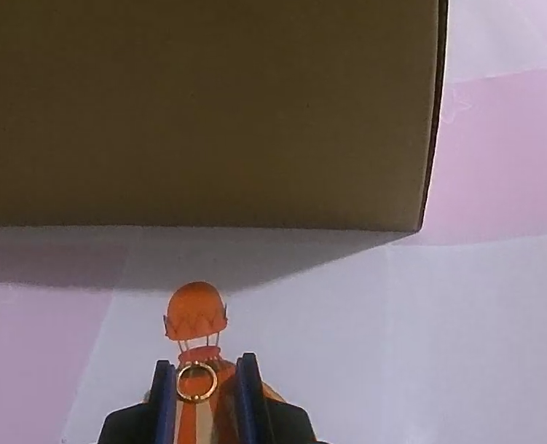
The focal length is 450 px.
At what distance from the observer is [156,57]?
110 millimetres

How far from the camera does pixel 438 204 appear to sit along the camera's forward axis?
0.160 metres

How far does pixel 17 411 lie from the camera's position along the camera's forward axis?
12.9 cm

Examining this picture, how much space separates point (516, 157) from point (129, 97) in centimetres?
14.8

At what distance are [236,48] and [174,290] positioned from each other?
8.7 cm

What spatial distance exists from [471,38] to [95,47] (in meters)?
0.206

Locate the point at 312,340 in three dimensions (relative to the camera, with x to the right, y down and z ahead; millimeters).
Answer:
(13, 36, 135)

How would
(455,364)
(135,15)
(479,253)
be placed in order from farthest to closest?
(479,253) > (455,364) > (135,15)

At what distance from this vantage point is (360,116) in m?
0.120

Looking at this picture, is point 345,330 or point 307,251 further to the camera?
point 307,251

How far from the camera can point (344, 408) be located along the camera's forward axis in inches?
4.71

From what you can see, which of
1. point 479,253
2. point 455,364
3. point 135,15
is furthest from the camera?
point 479,253

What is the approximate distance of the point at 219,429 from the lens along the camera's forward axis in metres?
0.116

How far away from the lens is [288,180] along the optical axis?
144mm

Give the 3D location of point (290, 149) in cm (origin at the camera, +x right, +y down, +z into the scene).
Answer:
(0.5, -2.2, 13.3)

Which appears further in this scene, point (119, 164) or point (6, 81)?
point (119, 164)

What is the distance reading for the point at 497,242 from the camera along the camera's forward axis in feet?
0.479

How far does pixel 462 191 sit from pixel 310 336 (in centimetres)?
8.1

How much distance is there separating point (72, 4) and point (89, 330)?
11.0cm

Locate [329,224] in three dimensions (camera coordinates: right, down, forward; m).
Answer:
(0.020, 0.001, 0.159)

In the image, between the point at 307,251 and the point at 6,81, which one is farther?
the point at 307,251

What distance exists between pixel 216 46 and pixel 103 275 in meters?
0.101

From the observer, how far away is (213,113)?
12.4 cm
